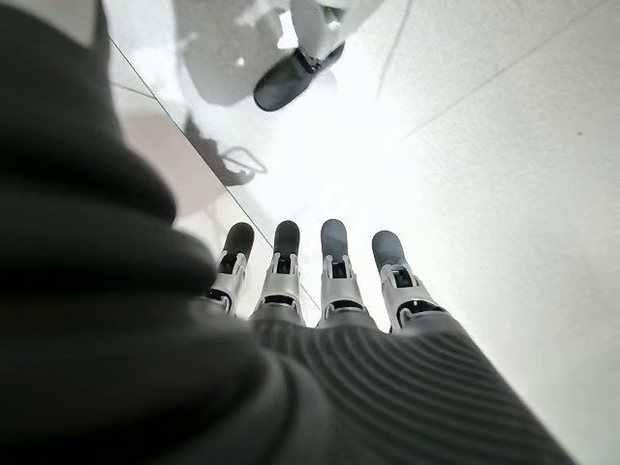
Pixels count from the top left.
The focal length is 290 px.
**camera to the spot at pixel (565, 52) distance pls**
50.3 cm

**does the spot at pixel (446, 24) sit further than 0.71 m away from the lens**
nope

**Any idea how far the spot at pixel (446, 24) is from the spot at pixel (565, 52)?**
23.2 cm

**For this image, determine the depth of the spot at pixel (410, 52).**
50.4 cm

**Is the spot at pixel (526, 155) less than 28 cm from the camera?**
nope

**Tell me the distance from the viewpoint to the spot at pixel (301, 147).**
54.4 cm

